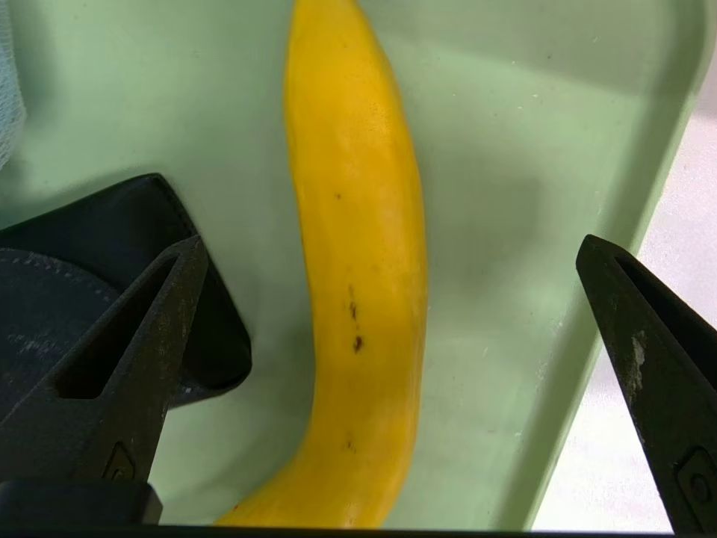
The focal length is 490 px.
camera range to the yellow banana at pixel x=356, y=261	0.128 m
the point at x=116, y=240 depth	0.142 m
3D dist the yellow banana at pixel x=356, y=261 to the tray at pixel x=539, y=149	0.072 m
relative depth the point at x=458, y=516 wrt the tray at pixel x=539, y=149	0.025 m
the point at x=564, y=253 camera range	0.159 m
